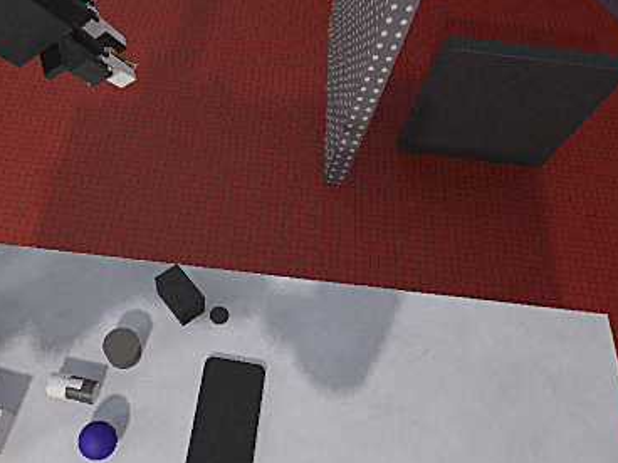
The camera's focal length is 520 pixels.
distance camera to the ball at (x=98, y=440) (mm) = 470
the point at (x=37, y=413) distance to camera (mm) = 505
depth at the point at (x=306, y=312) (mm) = 629
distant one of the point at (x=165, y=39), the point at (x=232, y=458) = point at (x=165, y=39)
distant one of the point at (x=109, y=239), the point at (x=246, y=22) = point at (x=246, y=22)
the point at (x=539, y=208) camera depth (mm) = 1733
